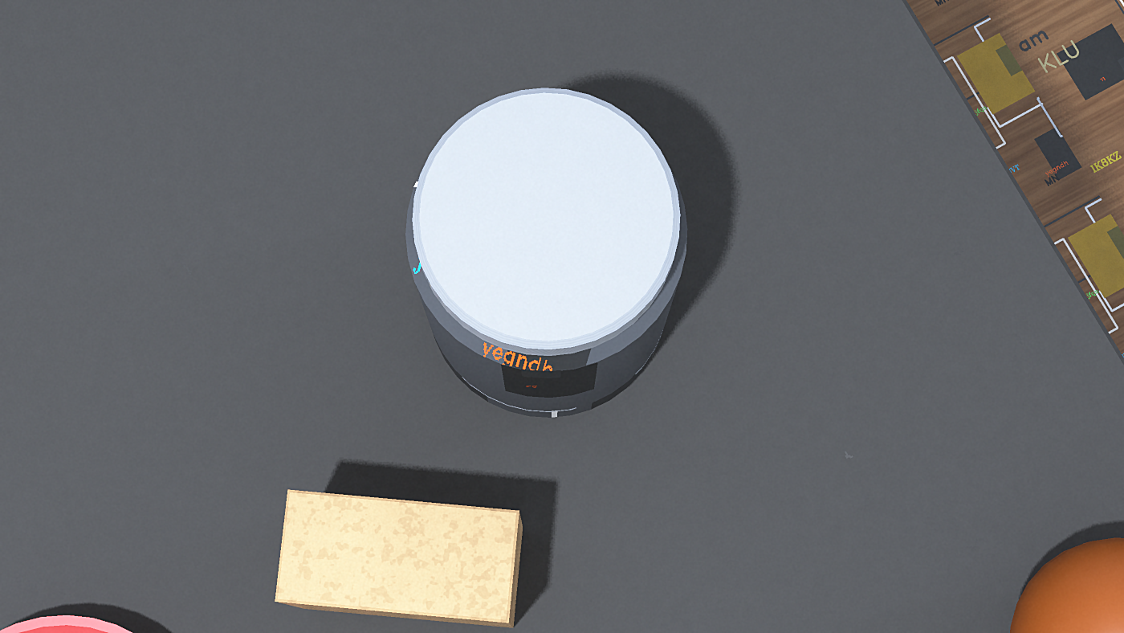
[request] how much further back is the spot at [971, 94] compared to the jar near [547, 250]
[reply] 36.3 inches
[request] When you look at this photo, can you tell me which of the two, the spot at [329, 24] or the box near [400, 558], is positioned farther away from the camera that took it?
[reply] the spot at [329, 24]
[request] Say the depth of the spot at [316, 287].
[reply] 25.9 inches
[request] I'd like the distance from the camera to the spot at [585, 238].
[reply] 20.9 inches
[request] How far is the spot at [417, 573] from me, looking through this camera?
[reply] 22.5 inches
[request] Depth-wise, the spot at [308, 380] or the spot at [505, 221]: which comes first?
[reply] the spot at [505, 221]
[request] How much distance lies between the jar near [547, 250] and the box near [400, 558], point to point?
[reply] 4.2 inches
